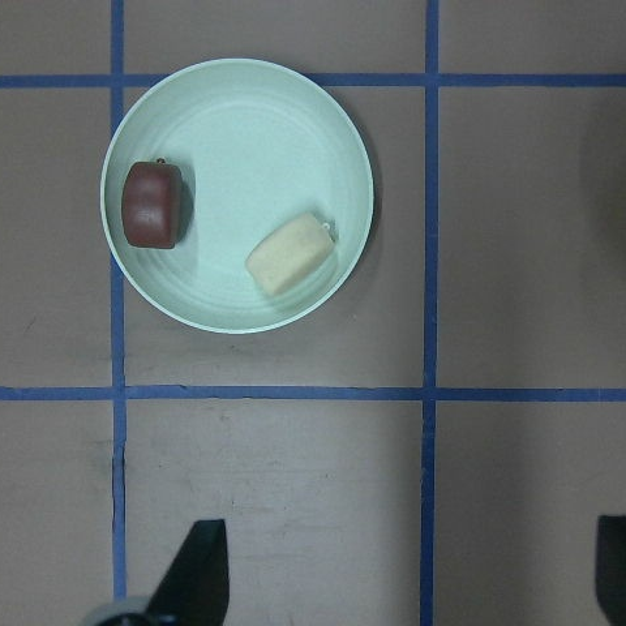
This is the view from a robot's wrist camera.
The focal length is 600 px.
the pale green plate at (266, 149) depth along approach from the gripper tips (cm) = 31
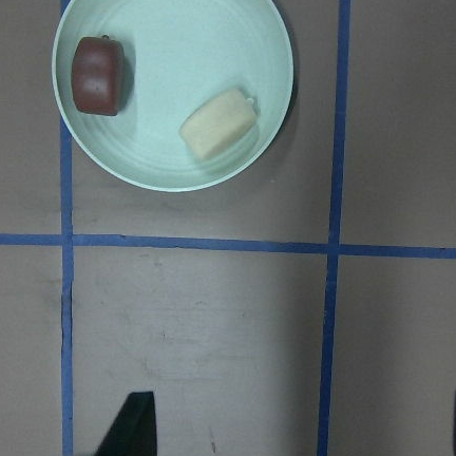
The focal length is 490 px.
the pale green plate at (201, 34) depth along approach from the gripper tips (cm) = 28
